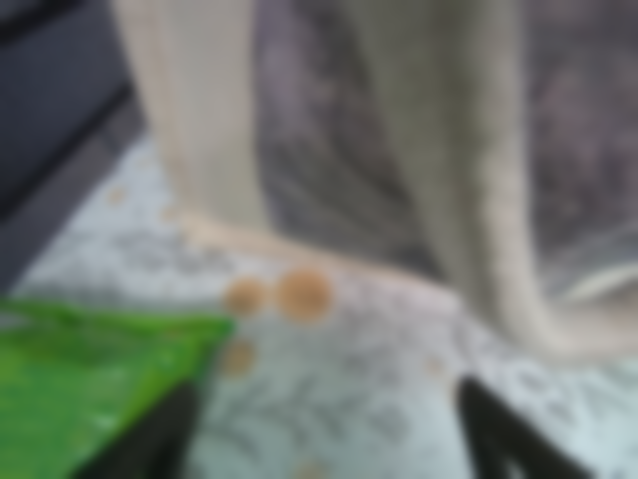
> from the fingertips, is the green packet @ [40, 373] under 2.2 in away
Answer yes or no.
no
